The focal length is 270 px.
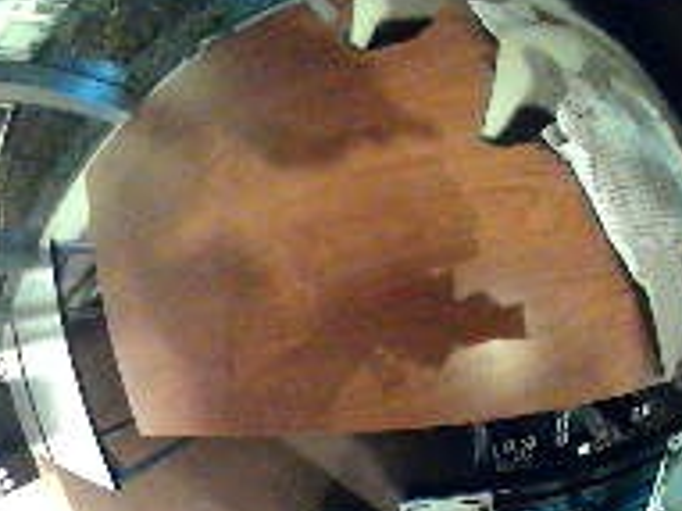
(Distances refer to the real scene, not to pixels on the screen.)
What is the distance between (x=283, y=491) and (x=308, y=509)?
0.523ft

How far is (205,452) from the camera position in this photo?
1.06 meters

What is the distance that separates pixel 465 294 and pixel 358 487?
43.36 inches

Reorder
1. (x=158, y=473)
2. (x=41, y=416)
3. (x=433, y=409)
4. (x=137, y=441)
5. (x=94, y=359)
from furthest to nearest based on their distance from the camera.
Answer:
(x=94, y=359)
(x=137, y=441)
(x=158, y=473)
(x=41, y=416)
(x=433, y=409)

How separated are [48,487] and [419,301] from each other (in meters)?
7.26

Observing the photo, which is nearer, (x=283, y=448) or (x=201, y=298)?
(x=201, y=298)

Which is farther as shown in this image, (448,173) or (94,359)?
(94,359)

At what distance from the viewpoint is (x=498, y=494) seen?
233mm

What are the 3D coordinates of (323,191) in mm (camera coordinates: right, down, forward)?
(-17, -69, 301)

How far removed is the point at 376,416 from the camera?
0.807 ft

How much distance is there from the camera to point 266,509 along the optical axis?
92.1 cm

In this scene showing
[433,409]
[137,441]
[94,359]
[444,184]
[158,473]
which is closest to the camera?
[433,409]

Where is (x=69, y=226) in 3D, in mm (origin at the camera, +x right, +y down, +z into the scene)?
(-1213, -283, 916)

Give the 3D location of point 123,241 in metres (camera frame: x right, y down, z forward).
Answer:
(-0.364, -0.058, 0.388)

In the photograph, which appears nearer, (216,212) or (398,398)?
(398,398)

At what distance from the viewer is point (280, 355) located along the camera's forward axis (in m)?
0.28

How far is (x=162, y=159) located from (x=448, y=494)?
2.104 ft

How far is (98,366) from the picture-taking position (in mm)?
1319

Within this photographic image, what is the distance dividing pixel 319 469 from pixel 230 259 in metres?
1.09

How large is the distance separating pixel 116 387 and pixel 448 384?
2059mm

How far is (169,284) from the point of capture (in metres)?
0.34

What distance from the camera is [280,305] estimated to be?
293mm

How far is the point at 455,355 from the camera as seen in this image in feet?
0.79
